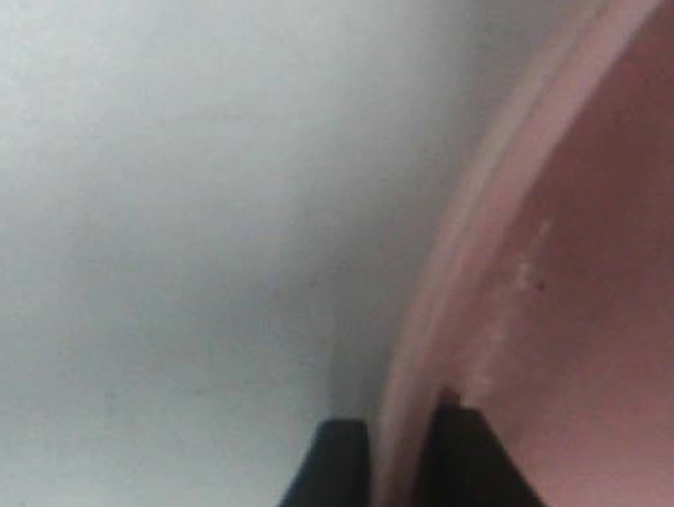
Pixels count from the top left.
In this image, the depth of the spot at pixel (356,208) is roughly 11 centimeters.
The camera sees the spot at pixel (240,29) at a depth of 10 centimeters.
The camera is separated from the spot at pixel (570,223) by 11 centimeters.
